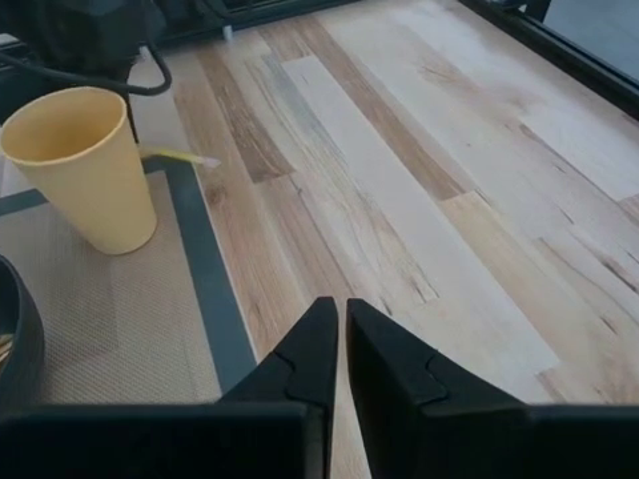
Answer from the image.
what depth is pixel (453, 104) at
0.451 metres.
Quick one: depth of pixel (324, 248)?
0.335 metres.
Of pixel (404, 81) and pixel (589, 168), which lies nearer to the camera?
Pixel (589, 168).
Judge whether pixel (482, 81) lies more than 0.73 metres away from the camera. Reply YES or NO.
NO.
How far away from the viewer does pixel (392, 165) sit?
0.393 metres.
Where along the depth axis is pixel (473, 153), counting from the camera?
0.400 metres.
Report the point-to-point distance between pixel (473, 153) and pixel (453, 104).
0.080 metres.
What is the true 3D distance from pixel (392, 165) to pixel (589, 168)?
0.170 metres.
